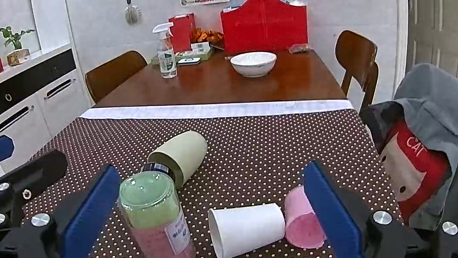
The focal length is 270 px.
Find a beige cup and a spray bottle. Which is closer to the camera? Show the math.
Beige cup: pixel (182, 154), depth ≈ 43.5 cm
Spray bottle: pixel (165, 51), depth ≈ 102.6 cm
Compare the depths: 43.5 < 102.6
Closer: beige cup
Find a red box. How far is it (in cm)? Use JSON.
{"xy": [184, 24], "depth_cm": 133.1}
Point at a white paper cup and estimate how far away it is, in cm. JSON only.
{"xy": [239, 230], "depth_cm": 28.0}
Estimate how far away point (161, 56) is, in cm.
102.7
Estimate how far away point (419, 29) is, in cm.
183.3
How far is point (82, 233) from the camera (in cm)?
7.5
